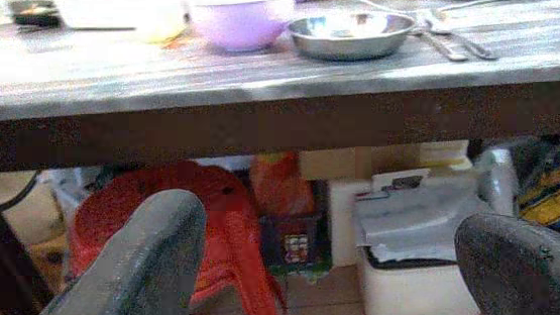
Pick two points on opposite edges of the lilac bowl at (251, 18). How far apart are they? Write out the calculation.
Real span ≈ 12.5 cm
Edges: (191, 18), (292, 18)
Span in the image = 292 − 191 = 101 px
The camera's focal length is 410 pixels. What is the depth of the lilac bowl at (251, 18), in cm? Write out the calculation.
Depth = focal length × real span / span in the image = 410 × 12.5 / 101 = 50.7 cm
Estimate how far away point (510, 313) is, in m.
0.082
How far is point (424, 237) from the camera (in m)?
0.913
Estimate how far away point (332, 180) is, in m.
1.046
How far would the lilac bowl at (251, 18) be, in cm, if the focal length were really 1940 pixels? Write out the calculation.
Depth = focal length × real span / span in the image = 1940 × 12.5 / 101 = 240.1 cm
